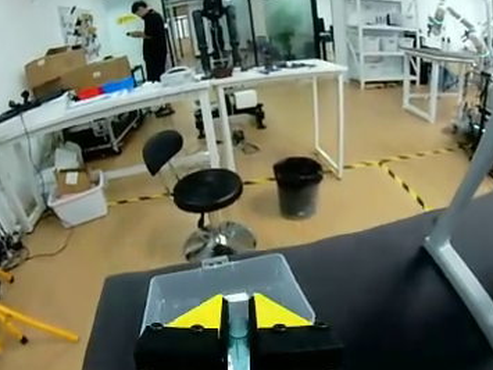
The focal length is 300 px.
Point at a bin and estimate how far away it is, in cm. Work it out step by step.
Position in the image: (300, 200)
Opposite edges: (298, 157), (298, 217)
Apparent span = 217 − 157 = 60 px
Real span ≈ 33.0 cm
Depth = focal length × real span ÷ apparent span = 300 × 33.0 ÷ 60 = 165.0 cm
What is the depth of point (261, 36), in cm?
515.7
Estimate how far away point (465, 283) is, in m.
0.228
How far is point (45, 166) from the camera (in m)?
2.398
